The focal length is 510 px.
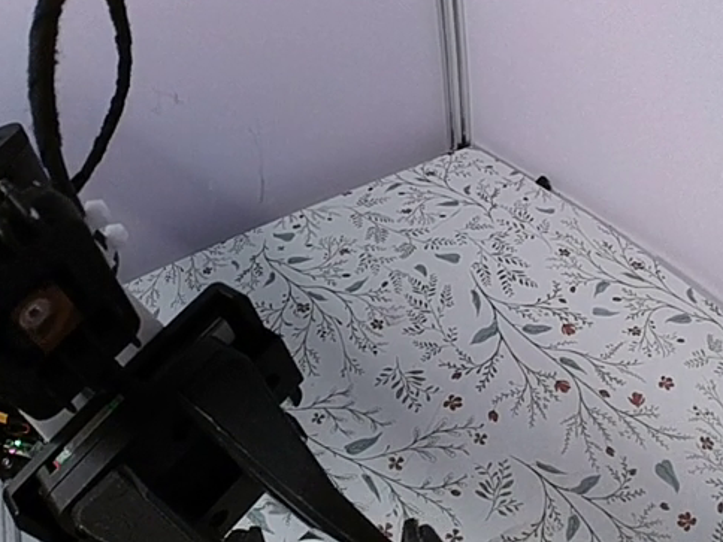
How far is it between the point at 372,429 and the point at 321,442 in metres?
0.047

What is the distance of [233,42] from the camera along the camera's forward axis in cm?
62.0

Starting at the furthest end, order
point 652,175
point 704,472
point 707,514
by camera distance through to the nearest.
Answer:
point 652,175
point 704,472
point 707,514

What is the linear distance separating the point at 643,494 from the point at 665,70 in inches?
16.94

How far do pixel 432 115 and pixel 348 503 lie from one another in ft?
2.642

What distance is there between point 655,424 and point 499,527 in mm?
174

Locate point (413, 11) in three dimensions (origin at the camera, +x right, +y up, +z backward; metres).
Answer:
(0.085, 0.402, -0.718)

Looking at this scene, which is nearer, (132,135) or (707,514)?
(707,514)

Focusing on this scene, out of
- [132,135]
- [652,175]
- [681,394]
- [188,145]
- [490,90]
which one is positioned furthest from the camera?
[490,90]

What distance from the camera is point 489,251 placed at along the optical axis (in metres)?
0.608

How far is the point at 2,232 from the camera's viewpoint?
2.61 inches

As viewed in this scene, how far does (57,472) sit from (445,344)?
42.5 cm

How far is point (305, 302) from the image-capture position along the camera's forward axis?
0.580m

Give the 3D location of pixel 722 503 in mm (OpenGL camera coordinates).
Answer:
(304, -188, -320)

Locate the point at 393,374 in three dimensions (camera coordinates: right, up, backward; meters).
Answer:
(0.031, -0.099, -0.483)

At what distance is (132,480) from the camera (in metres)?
0.111

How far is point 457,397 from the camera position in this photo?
0.453 meters

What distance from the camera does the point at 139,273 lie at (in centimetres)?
72.4

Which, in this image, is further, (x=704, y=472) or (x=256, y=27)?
(x=256, y=27)

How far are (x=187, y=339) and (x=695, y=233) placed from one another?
584 millimetres

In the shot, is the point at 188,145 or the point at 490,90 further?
the point at 490,90

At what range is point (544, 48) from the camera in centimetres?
61.8

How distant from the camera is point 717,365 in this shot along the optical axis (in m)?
0.426
